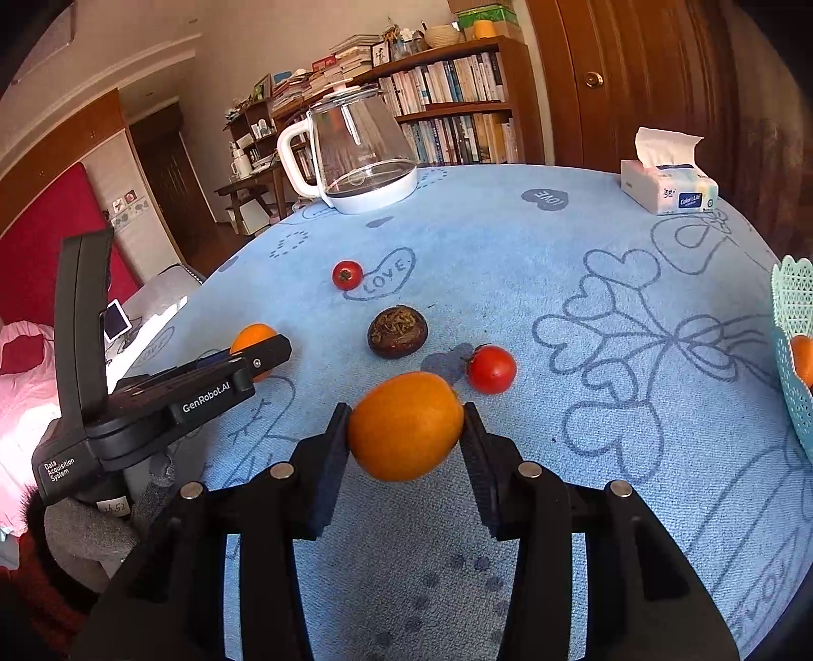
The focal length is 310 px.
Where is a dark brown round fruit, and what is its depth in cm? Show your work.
Pixel: (398, 331)
Opposite edges: (367, 341), (427, 323)
Size in pixels = sqrt((427 - 367)^2 + (341 - 323)^2) = 63 px
Actual size ≈ 4.2 cm
Distance from the camera = focal length * actual size / size in pixels = 310 * 4.2 / 63 = 20.7 cm
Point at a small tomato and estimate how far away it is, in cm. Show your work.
Pixel: (491, 368)
Opposite edges: (485, 394), (497, 346)
Size in pixels = sqrt((497 - 485)^2 + (394 - 346)^2) = 49 px
Actual size ≈ 2.8 cm
Distance from the camera = focal length * actual size / size in pixels = 310 * 2.8 / 49 = 17.7 cm
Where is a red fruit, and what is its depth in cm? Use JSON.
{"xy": [347, 274], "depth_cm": 27.9}
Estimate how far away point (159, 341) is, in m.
0.315
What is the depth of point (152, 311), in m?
1.340
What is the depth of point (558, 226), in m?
0.286
